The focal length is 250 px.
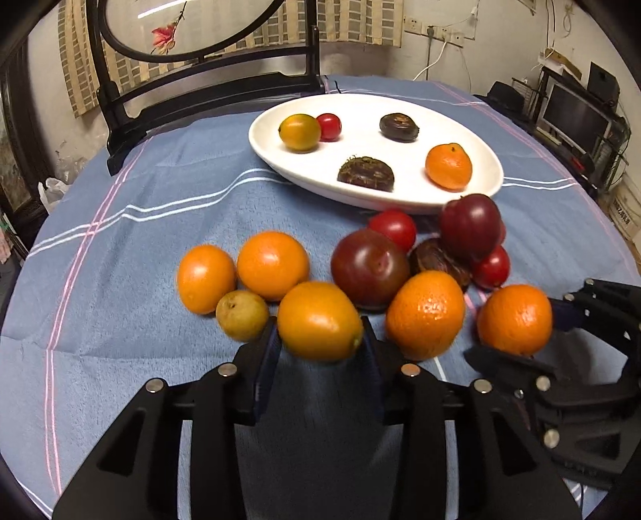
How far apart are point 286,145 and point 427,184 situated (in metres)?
0.135

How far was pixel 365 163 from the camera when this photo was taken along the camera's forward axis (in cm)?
16.7

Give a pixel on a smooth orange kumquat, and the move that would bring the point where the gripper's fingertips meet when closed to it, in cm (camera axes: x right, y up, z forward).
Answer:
[318, 320], offset (0.1, 1.3, -3.7)

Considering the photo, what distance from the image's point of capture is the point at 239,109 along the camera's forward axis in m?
0.340

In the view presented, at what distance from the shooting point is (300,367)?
113mm

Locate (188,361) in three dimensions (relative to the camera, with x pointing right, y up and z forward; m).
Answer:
(-0.069, -0.053, 0.112)

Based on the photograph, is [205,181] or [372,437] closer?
[372,437]

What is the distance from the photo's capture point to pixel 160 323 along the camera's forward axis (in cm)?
12.5

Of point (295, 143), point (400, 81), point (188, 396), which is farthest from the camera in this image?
point (400, 81)

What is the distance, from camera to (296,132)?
0.655ft

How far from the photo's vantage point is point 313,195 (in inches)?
7.30

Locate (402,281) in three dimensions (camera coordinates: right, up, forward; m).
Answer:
(0.040, -0.009, 0.110)

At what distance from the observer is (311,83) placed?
30.9cm

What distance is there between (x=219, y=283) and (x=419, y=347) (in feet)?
0.326

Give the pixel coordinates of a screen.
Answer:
(577, 116)

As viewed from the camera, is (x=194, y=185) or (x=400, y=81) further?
(x=400, y=81)

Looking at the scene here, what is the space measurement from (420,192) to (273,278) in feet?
0.470

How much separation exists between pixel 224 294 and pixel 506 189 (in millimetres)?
292

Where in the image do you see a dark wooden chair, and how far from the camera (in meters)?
(208,95), 0.292 meters

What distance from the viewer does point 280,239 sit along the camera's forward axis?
0.409 feet

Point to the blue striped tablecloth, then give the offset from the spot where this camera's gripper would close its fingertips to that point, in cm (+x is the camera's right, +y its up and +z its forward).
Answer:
(119, 223), offset (-19.0, 7.3, 4.9)
